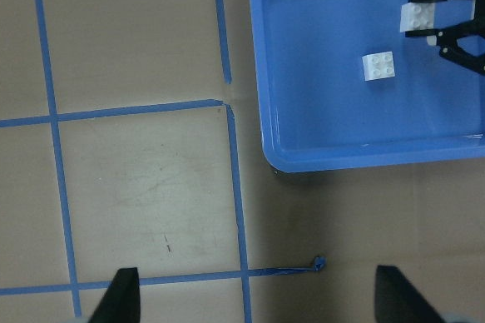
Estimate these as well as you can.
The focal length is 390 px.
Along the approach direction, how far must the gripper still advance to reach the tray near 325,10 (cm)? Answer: Around 36.7 centimetres
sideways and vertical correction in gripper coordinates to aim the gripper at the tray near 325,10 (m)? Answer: Right: 0.111 metres, then up: 0.176 metres
